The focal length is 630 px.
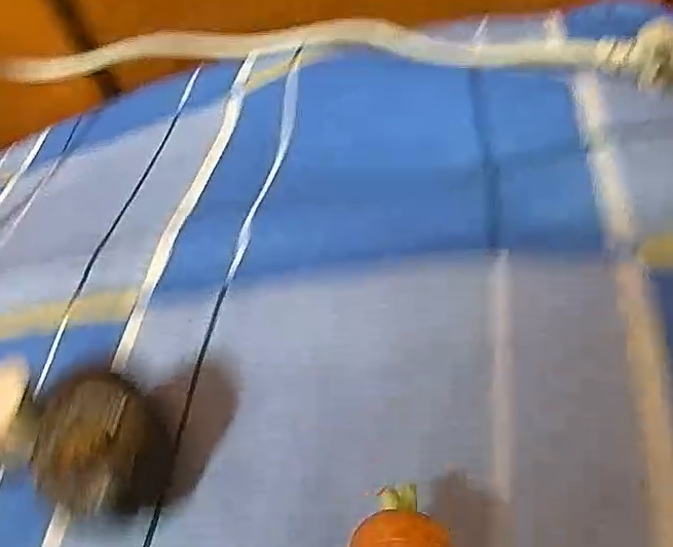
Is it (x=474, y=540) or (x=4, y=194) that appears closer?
(x=474, y=540)

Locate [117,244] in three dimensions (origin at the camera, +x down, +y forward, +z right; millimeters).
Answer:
(-18, 275, -97)

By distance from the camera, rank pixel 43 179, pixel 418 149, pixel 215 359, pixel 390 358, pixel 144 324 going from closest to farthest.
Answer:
1. pixel 390 358
2. pixel 215 359
3. pixel 144 324
4. pixel 418 149
5. pixel 43 179

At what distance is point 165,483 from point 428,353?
8.1 centimetres

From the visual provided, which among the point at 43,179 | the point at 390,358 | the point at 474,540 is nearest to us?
the point at 474,540

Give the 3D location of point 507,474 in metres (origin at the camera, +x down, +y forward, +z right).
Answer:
(0.046, 0.139, 0.040)

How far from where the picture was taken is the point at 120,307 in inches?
9.40

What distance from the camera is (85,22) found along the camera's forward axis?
0.407 m

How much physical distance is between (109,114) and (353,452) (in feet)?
1.081

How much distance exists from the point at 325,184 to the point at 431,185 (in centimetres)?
4.4

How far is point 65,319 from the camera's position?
0.248 meters

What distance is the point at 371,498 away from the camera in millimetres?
145

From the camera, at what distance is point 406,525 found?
11.6 centimetres

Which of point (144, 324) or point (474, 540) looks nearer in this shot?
point (474, 540)

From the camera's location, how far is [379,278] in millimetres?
204

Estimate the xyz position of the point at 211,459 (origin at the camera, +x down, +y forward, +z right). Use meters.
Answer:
(0.050, 0.170, -0.036)

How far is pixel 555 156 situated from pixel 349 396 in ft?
0.371

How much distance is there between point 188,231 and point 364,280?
92 millimetres

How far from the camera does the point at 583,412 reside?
5.72 inches

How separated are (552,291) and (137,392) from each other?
0.400ft

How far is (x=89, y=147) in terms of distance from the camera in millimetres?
376

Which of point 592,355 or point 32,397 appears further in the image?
point 32,397

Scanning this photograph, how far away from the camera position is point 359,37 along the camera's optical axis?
1.085 ft
